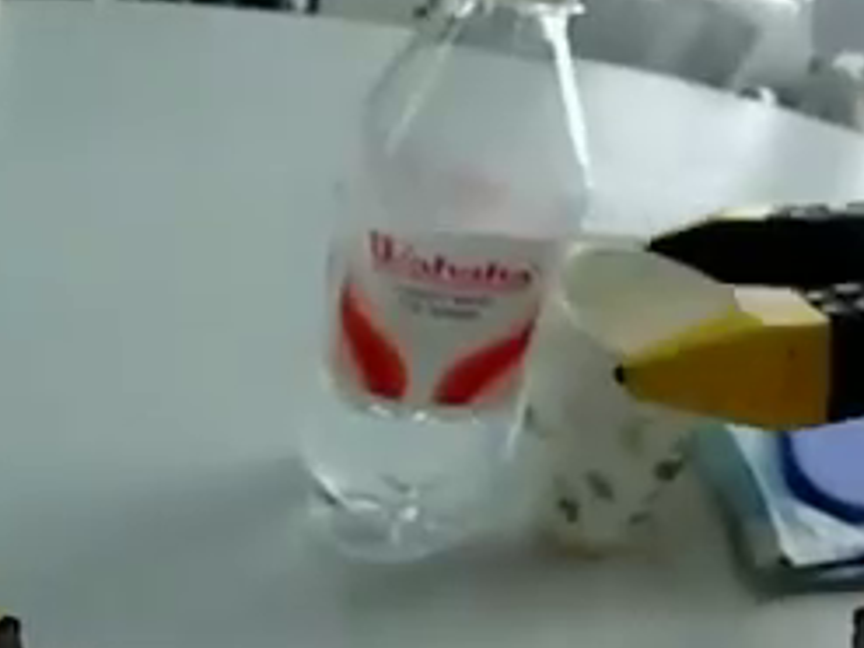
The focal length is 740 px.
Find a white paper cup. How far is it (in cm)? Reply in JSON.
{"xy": [603, 457], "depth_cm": 20.7}
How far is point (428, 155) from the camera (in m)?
0.152
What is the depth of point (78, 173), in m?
0.395
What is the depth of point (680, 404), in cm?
16.1
